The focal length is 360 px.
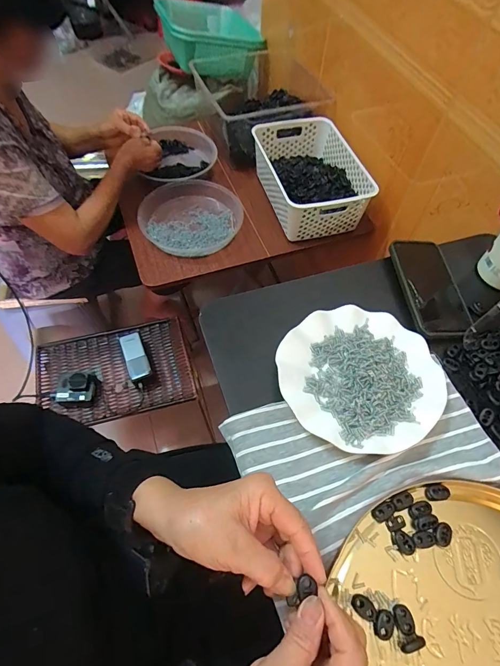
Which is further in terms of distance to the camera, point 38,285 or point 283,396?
point 38,285

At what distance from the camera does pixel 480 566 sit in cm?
32.1

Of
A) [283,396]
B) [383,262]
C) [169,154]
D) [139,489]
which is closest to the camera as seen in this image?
[139,489]

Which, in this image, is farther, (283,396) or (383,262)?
(383,262)

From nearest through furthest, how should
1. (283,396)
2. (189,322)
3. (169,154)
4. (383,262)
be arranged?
(283,396) → (383,262) → (169,154) → (189,322)

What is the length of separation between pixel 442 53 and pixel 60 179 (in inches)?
31.58

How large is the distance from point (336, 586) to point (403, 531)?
84 mm

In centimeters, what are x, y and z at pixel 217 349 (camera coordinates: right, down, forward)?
(-4.5, 2.5, 49.2)

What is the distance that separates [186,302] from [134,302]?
0.617ft

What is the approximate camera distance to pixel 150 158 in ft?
2.917

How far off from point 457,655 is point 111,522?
31.3 cm

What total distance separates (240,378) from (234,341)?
57 mm

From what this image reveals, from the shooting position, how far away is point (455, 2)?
22.73 inches

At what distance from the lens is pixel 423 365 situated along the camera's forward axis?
42.0 cm

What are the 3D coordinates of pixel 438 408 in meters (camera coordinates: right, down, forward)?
(0.207, 0.084, 0.386)

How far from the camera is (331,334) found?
0.449 meters

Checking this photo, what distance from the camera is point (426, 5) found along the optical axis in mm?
625

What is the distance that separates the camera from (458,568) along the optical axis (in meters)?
0.319

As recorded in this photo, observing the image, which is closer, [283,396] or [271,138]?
[283,396]

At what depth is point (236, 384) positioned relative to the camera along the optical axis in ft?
1.688

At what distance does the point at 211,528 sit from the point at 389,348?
11.75 inches

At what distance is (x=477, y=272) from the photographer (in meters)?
0.523

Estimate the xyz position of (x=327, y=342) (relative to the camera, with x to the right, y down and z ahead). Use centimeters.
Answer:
(9.7, 1.3, 44.5)
